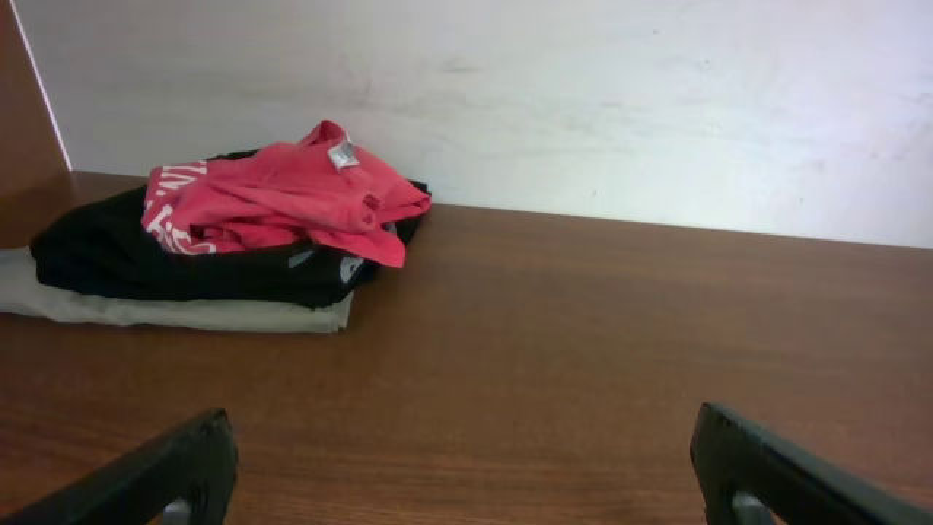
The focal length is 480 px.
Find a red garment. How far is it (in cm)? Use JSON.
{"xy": [315, 190], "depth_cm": 41.8}
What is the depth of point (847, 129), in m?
0.559
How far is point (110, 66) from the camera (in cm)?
57.3
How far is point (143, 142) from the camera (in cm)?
61.9
